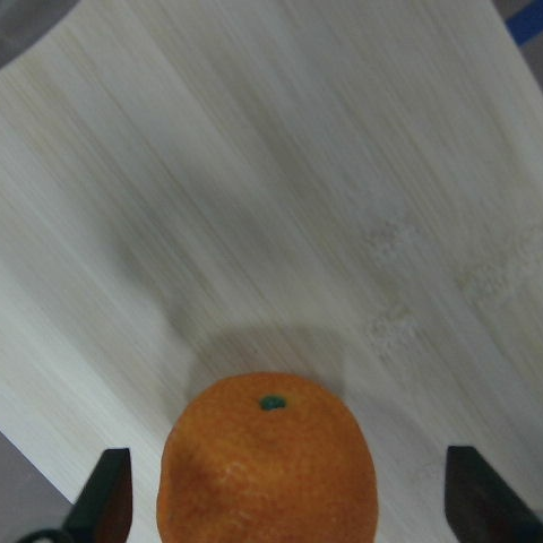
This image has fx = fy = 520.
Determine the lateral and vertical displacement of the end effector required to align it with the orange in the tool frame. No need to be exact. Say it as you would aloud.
One centimetre to the left, one centimetre up.
